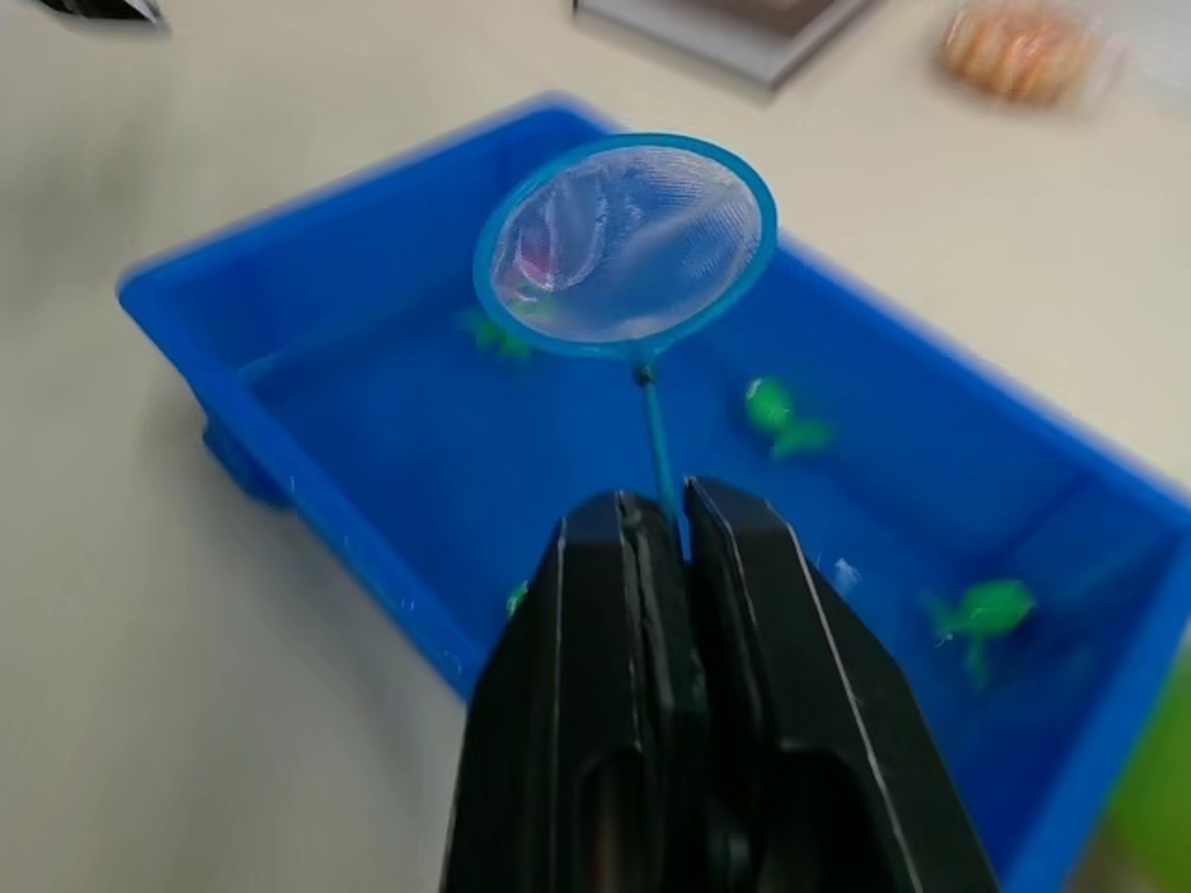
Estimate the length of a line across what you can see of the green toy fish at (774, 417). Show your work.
Physical size ≈ 3.3 cm
Edge pixels: (747, 393), (812, 451)
Size in pixels = √((812 − 747)² + (451 − 393)²) = 87 px
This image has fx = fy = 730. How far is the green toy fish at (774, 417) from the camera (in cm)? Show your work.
Distance = focal length × physical size / size in pixels = 730 × 3.3 / 87 = 27.7 cm
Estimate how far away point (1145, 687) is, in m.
0.18
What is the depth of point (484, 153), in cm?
28.9
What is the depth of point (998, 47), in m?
0.49
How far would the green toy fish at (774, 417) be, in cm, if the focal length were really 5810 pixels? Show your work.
Distance = focal length × physical size / size in pixels = 5810 × 3.3 / 87 = 220.4 cm
